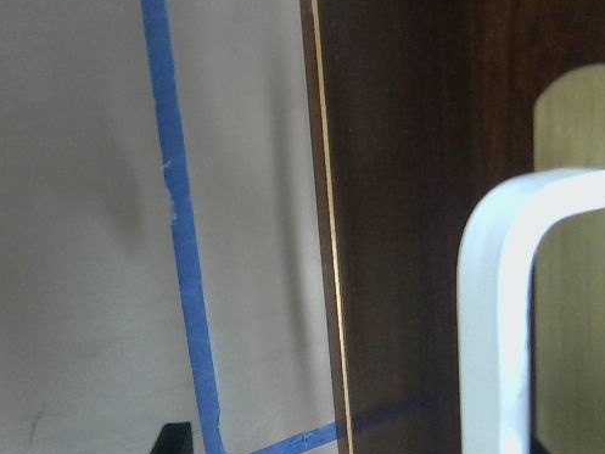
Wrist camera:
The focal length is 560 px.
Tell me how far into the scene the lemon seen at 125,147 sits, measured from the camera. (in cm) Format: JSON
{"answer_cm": null}
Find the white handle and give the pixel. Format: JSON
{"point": [497, 346]}
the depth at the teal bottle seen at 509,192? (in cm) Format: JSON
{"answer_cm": null}
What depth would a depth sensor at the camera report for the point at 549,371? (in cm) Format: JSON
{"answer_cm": 14.0}
